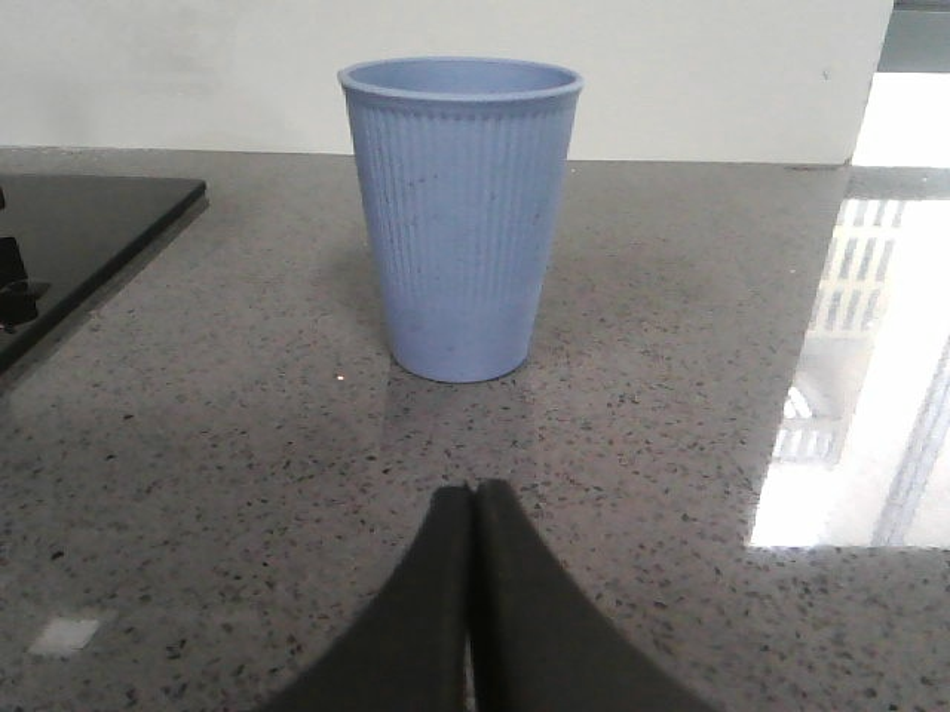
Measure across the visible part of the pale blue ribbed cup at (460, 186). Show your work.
True span ~ 12.3 cm
Edges: (460, 58), (460, 381)
Apparent span = 381 - 58 = 323 px
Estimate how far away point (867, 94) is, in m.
0.54
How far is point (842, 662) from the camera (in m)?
0.17
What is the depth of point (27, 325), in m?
0.29
